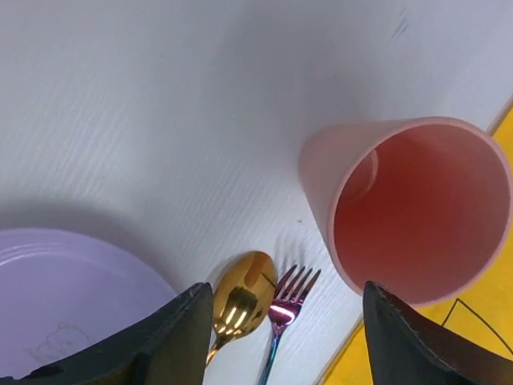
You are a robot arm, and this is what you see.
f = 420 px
In the direction the gripper is pointing, how far off is the spoon at 242,297? 8.5 cm
Lateral offset, tool tip to the fork at 291,292? 0.4 cm to the right
I need to center on the spoon at 242,297. Shift left or right? left
How far past the fingertips, in the pointing direction, is the fork at 291,292? 9.8 cm
